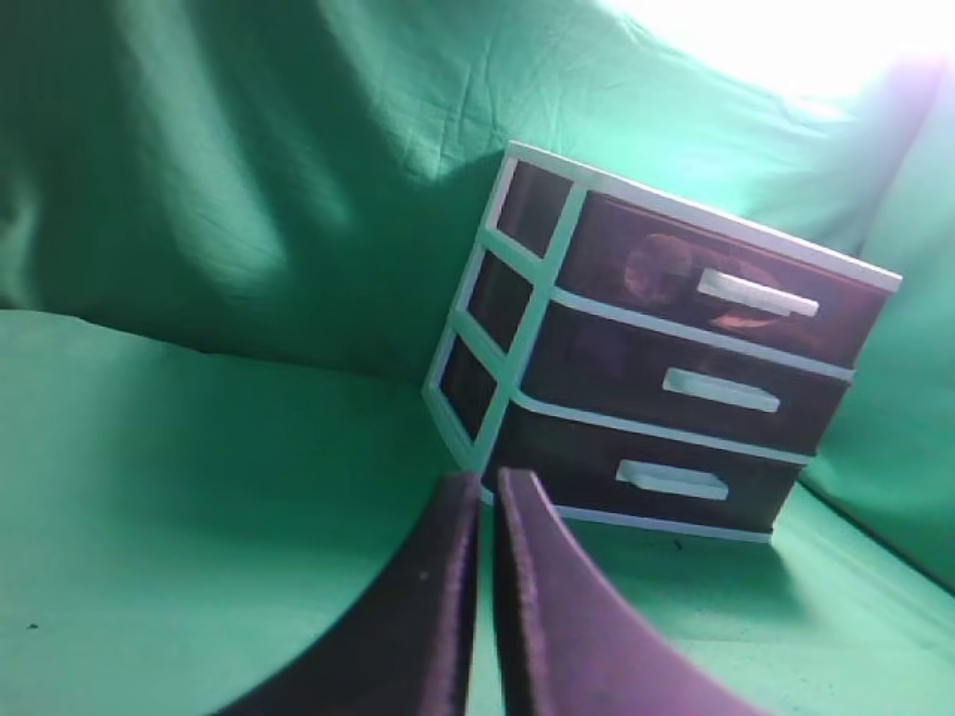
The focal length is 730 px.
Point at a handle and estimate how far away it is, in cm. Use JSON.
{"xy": [734, 290], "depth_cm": 59.9}
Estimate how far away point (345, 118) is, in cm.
69.1
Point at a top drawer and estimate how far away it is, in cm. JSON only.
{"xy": [634, 260], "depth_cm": 58.2}
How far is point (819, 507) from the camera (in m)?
0.916
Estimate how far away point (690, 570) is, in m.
0.636
